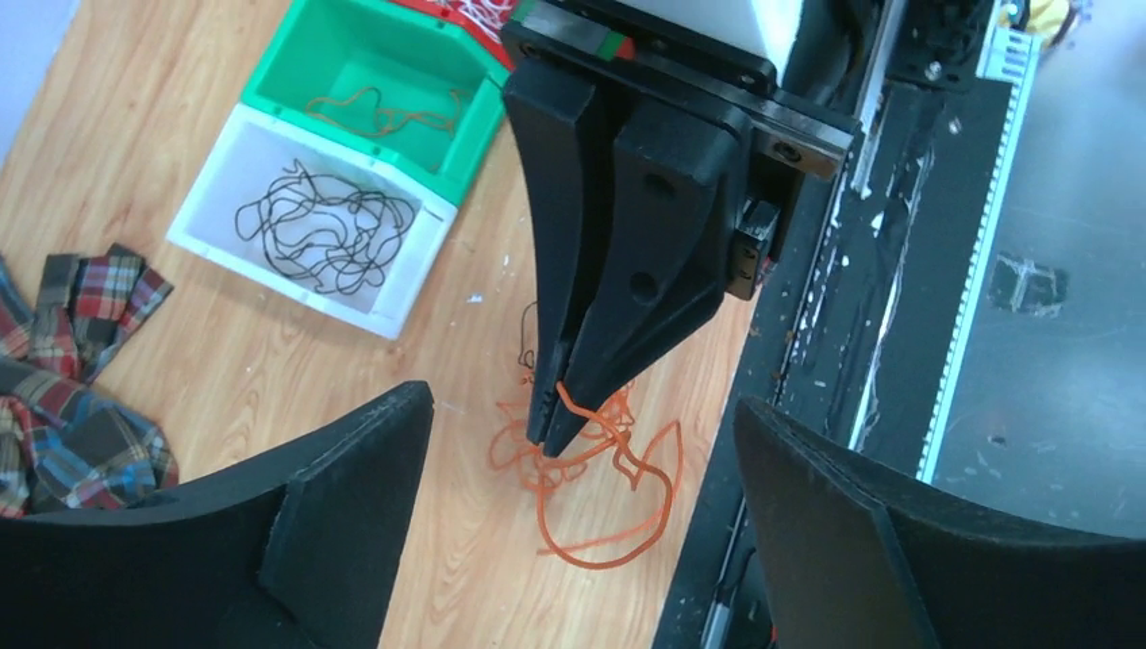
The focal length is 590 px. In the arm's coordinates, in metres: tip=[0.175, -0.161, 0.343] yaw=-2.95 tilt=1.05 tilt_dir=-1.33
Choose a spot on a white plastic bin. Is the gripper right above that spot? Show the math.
White plastic bin: at (233, 206)
Spot straight below the gripper: (590, 408)
Error right in the picture ≈ -0.313 m
Error up in the picture ≈ 0.171 m
Picture right, in the arm's axes = (cos(yaw), sin(yaw)) = (cos(-2.95), sin(-2.95)) = (-0.982, -0.190)
Picture up, in the arm's axes = (-sin(yaw), cos(yaw)) = (0.190, -0.982)
Move = error right × picture right + error up × picture up = -0.313 × (-0.982, -0.190) + 0.171 × (0.190, -0.982) = (0.340, -0.108) m
Goal = tip + move = (0.175, -0.161) + (0.340, -0.108) = (0.515, -0.269) m
Length of the move = √(0.340² + (-0.108)²) = 0.357 m
Lined up (within 0.02 m)? 0.357 ≥ 0.02, so no
